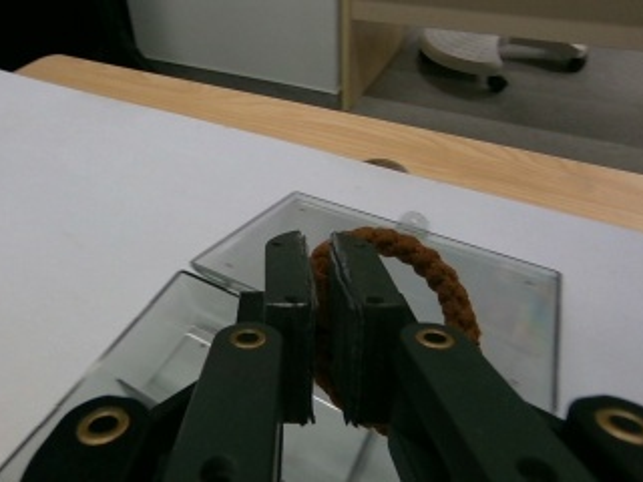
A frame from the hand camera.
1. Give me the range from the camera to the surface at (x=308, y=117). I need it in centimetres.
45.9 centimetres
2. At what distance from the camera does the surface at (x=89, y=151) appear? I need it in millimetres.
392 millimetres
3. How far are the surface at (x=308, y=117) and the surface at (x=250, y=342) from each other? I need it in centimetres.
41.6 centimetres
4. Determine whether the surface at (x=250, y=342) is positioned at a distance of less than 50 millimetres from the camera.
no
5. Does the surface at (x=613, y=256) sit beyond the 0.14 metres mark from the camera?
yes
